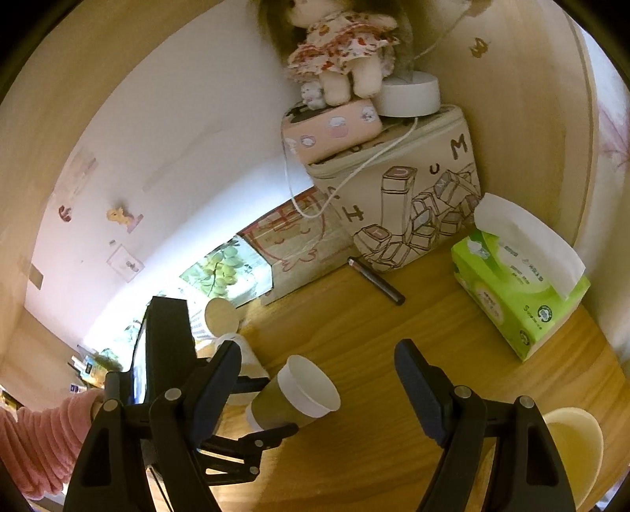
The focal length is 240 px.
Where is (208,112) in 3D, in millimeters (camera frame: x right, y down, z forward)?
(-152, -225, 251)

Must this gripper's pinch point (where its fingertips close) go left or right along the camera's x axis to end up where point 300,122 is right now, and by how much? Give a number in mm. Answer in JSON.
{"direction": "left", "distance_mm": 21}

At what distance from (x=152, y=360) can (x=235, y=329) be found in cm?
28.5

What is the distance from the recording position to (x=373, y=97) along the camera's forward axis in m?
0.20

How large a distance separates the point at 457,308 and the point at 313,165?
0.22m

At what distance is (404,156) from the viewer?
0.20 meters

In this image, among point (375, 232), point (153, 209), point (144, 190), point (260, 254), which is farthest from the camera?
point (260, 254)

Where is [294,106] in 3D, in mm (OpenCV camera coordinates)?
(-33, -225, 265)

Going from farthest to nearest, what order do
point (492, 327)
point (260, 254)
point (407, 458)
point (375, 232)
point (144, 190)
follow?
point (260, 254) > point (144, 190) > point (375, 232) > point (492, 327) > point (407, 458)

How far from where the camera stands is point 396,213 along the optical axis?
0.26 metres

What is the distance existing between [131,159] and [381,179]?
1.182 ft

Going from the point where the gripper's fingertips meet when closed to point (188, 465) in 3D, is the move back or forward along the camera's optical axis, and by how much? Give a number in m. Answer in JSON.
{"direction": "back", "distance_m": 0.087}

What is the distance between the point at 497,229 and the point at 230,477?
300 mm

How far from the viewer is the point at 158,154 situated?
0.27m

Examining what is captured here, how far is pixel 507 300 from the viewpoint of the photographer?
0.15 meters

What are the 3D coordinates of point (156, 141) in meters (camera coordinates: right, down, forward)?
(-0.236, -0.197, 0.255)

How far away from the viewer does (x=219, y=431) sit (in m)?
0.28

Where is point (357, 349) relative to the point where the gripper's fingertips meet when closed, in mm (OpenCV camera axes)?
(43, 47, 141)

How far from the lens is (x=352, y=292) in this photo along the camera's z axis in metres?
0.33

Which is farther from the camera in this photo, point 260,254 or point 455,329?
point 260,254

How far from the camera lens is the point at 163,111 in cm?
22.9

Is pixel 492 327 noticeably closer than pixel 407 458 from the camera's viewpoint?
No

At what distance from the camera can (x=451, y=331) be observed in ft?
0.74

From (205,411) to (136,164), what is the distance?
0.38 meters

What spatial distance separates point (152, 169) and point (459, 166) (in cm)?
41.5

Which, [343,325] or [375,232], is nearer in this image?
[375,232]

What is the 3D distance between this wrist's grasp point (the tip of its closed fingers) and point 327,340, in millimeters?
174
